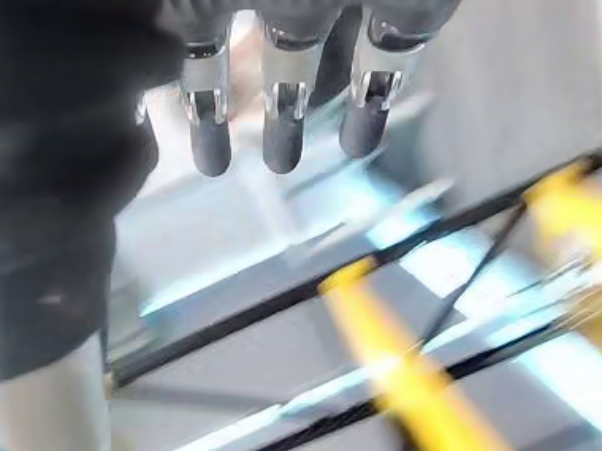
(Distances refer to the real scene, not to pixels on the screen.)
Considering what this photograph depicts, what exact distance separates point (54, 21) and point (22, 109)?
11 mm

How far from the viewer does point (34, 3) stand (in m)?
0.047

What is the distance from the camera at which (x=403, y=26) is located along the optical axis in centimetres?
11.3

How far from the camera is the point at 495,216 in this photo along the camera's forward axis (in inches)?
41.18

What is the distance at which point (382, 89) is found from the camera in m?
0.154

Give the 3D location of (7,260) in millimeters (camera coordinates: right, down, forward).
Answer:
(-40, 5, 61)

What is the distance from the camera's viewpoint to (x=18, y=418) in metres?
0.078

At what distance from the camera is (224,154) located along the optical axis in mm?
181

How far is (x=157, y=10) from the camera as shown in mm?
60

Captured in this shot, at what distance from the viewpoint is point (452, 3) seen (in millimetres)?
110

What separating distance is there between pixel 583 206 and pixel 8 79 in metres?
1.081

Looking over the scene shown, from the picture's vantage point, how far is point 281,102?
0.552 feet

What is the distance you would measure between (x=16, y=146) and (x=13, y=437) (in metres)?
0.057

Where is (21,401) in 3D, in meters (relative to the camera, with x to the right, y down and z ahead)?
(-0.048, 0.030, 0.076)

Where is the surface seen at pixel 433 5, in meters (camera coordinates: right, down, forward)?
(0.027, -0.046, 0.104)
